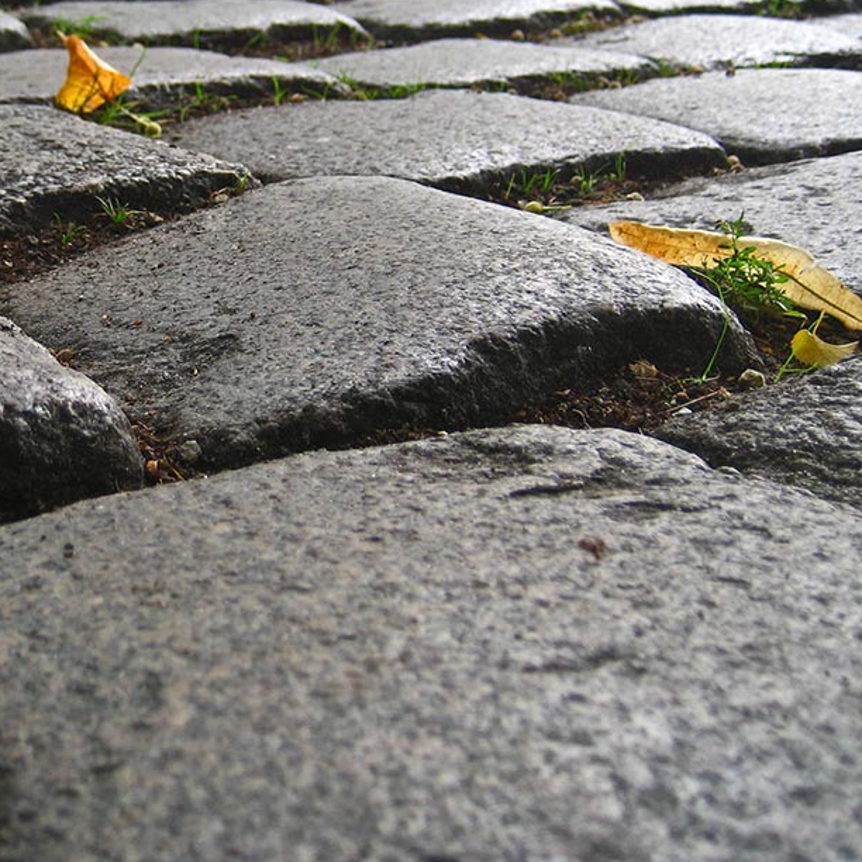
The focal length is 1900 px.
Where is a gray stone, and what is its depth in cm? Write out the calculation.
Location: (354, 319)
Opposite edges: (4, 313), (720, 307)
Size in the image = √((720 − 4)² + (313 − 307)²) = 716 px
Actual size ≈ 17.3 cm
Distance = focal length × actual size / size in the image = 1900 × 17.3 / 716 = 45.9 cm
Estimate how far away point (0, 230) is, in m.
0.53
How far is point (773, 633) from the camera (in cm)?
35.3
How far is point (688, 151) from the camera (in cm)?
59.6
